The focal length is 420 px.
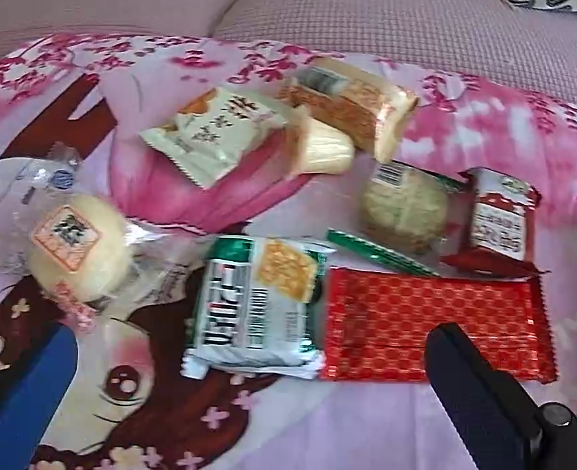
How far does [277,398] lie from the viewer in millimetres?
185

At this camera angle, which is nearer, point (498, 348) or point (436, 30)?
point (498, 348)

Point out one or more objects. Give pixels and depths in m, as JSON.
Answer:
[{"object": "small red pack", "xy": [501, 223], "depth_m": 0.213}, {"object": "flat red foil pack", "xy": [383, 323], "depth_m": 0.196}, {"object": "orange-wrapped cake", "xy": [350, 105], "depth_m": 0.255}, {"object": "white sachet", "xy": [216, 132], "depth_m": 0.263}, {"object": "pale green round cake", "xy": [405, 203], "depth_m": 0.229}, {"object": "green-and-white cracker pack", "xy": [257, 308], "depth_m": 0.186}]

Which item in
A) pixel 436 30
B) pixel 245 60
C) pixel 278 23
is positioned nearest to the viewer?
pixel 245 60

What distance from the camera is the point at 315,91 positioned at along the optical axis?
26.9 cm

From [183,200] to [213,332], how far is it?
3.90 inches

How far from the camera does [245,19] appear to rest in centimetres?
42.7

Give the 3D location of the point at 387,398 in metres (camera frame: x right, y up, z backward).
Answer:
(0.047, -0.076, -0.184)

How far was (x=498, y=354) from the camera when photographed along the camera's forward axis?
0.182 m

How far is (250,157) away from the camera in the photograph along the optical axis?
27.4 cm

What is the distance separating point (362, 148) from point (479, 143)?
0.095 metres

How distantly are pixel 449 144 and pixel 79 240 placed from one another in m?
0.243

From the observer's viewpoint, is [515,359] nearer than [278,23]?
Yes

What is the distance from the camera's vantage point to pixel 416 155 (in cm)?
27.4

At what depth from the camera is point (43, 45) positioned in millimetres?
380

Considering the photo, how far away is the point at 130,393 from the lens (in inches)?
7.30

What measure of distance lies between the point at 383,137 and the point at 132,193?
159 millimetres

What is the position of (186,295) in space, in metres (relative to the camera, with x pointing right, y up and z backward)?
(-0.053, -0.032, -0.217)
